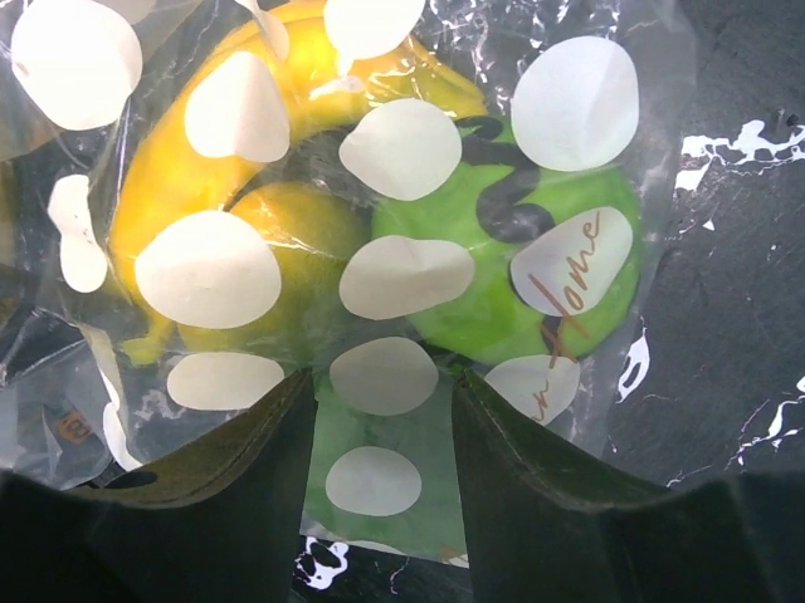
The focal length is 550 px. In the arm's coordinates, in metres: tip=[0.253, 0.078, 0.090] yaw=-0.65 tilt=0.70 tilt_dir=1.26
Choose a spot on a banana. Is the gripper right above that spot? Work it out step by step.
Banana: at (181, 182)
Going straight down, the gripper lands at: (381, 376)
Offset right in the picture ≈ -0.040 m
Offset up in the picture ≈ 0.053 m
Picture right, in the arm's axes = (cos(yaw), sin(yaw)) = (cos(-0.65), sin(-0.65)) = (0.796, -0.605)
Picture up, in the arm's axes = (-sin(yaw), cos(yaw)) = (0.605, 0.796)
Move = offset right × picture right + offset up × picture up = -0.040 × (0.796, -0.605) + 0.053 × (0.605, 0.796) = (0.000, 0.066) m
Goal = tip + move = (0.253, 0.078) + (0.000, 0.066) = (0.253, 0.144) m
Distance to move = √(0.000² + 0.066²) = 0.066 m
Lined up (within 0.02 m)? 0.066 ≥ 0.02, so no
